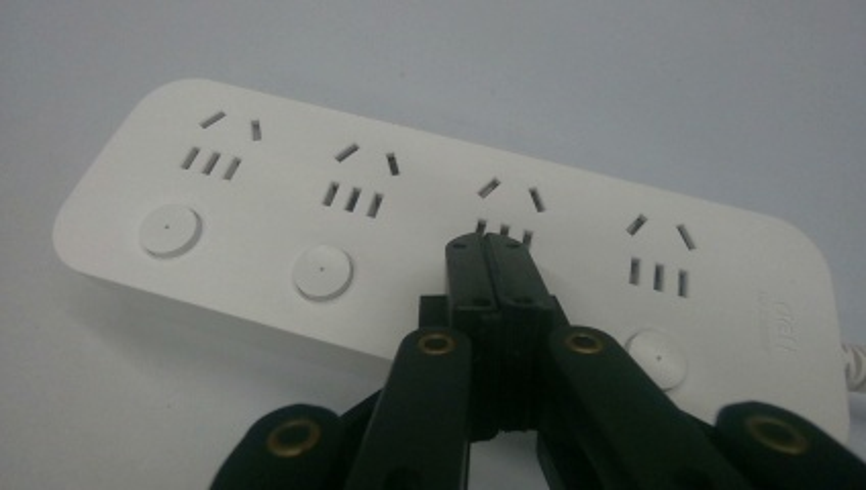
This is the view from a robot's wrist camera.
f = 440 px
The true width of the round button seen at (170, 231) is 0.014 m.
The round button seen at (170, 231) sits 0.111 m from the camera.
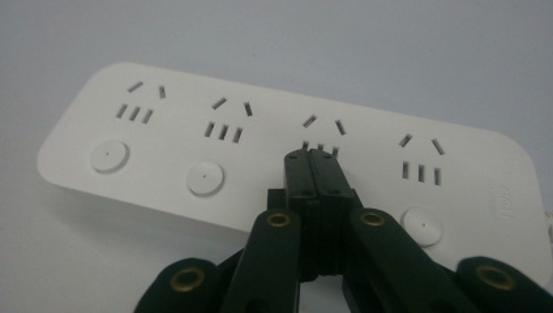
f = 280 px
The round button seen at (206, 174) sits 0.110 m from the camera.
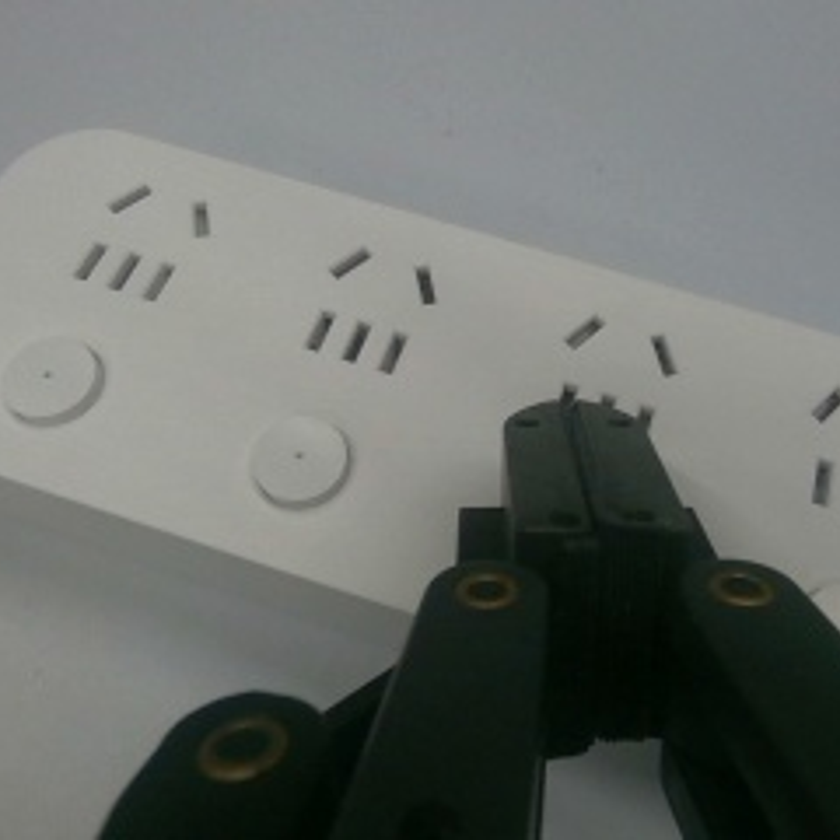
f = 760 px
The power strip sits 0.121 m from the camera.
